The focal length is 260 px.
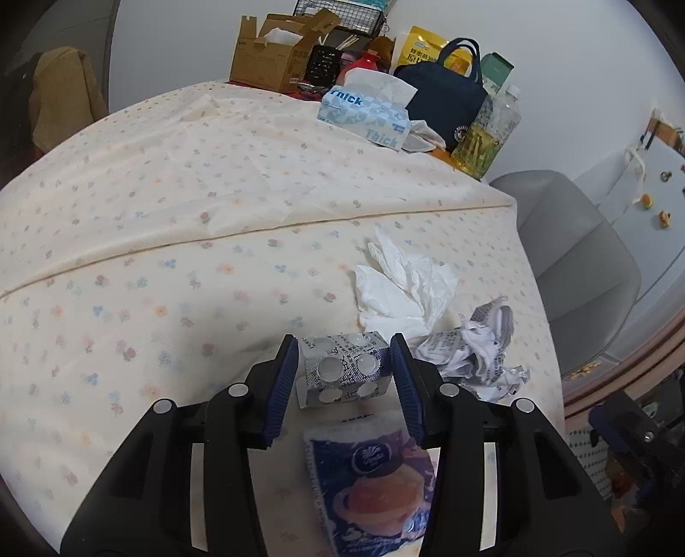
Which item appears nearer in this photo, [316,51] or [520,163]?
[316,51]

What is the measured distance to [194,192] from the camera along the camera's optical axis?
0.589ft

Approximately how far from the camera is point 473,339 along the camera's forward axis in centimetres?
12.1

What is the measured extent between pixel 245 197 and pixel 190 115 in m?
0.19

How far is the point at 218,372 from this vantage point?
11.4 cm

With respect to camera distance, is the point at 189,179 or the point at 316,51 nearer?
the point at 189,179

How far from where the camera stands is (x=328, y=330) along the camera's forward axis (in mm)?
151

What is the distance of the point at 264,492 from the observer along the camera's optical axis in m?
0.08

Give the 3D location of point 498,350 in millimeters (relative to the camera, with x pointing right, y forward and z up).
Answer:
(83, 118, -40)

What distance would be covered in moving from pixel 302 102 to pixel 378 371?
44.0 centimetres

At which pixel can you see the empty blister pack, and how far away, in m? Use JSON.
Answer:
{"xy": [346, 374], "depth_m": 0.112}

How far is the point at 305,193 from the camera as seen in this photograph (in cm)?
20.5

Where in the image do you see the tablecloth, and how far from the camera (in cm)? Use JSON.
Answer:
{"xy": [171, 240], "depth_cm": 14.5}

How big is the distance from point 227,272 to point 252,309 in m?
0.03

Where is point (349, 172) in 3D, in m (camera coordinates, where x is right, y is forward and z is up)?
(0.008, 0.274, 0.112)

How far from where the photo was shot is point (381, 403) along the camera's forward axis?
0.434 feet

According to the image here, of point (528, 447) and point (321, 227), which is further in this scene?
point (321, 227)

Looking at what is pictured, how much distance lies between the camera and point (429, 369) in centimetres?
9.0

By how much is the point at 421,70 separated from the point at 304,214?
0.51m
